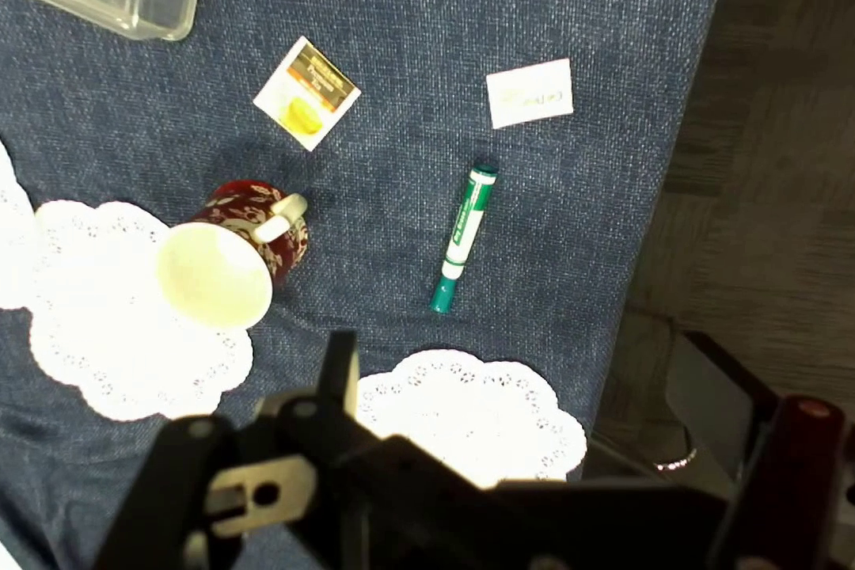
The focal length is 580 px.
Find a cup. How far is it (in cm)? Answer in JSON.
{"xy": [230, 252], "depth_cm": 41.8}
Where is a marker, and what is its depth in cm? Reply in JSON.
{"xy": [484, 172], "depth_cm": 43.8}
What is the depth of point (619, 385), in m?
1.44
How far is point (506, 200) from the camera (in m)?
0.46
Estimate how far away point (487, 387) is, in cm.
56.1
